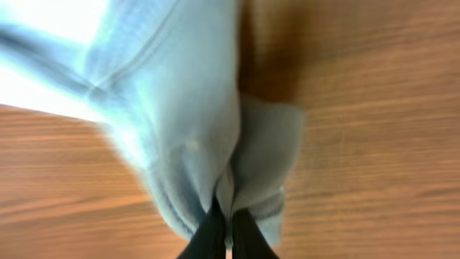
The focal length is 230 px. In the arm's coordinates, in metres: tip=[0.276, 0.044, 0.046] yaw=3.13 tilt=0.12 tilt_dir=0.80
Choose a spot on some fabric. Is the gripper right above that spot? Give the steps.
Fabric: at (157, 85)
Going straight down, the gripper lands at: (235, 144)
Offset right in the image ≈ -0.041 m
Offset up in the image ≈ 0.036 m
Image right, in the arm's axes = (cos(yaw), sin(yaw)) = (cos(3.13), sin(3.13)) = (-1.000, 0.012)
Image up, in the arm's axes = (-sin(yaw), cos(yaw)) = (-0.012, -1.000)
Move = offset right * image right + offset up * image up = -0.041 * (-1.000, 0.012) + 0.036 * (-0.012, -1.000) = (0.041, -0.036) m
Target = tip + move = (0.276, 0.044) + (0.041, -0.036) = (0.317, 0.008) m
Distance to move = sqrt(0.041^2 + (-0.036)^2) = 0.055 m
Lined up (within 0.02 m)? 0.055 >= 0.02, so no
